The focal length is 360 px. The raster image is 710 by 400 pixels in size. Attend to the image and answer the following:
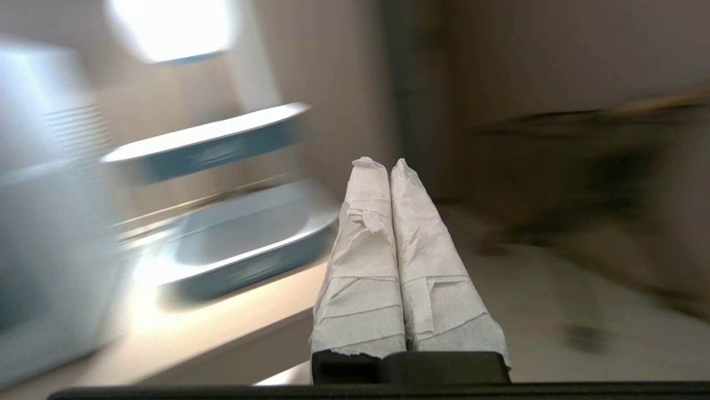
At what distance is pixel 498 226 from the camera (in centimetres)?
224.5

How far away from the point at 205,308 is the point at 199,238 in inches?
10.74

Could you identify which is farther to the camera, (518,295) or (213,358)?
(518,295)

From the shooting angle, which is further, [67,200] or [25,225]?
[67,200]

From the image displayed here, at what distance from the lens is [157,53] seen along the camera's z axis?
2.588ft

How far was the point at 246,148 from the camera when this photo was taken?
2.263 ft

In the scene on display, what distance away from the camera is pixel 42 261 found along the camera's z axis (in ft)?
1.760

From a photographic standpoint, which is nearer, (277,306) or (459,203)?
(277,306)

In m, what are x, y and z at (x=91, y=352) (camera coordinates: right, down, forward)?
(-0.399, 0.226, 0.540)

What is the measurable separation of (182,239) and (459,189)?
1.917 metres

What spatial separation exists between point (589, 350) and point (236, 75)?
5.547 feet

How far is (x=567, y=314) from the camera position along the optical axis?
1.655m

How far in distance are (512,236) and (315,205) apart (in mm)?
1718

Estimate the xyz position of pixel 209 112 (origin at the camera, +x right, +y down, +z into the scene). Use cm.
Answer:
(-43.7, -26.7, 107.4)

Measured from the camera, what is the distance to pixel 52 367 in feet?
1.715

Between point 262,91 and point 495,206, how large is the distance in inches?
61.35

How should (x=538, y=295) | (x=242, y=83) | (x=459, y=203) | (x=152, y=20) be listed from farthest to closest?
(x=459, y=203) → (x=538, y=295) → (x=242, y=83) → (x=152, y=20)

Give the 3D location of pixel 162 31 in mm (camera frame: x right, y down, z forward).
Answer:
(-416, -366, 770)

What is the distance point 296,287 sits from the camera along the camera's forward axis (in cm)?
61.6

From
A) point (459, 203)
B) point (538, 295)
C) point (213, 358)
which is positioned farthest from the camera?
point (459, 203)

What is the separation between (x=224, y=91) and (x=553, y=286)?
1746 mm

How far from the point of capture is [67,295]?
0.573 m

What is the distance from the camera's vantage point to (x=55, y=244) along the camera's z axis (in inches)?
22.60
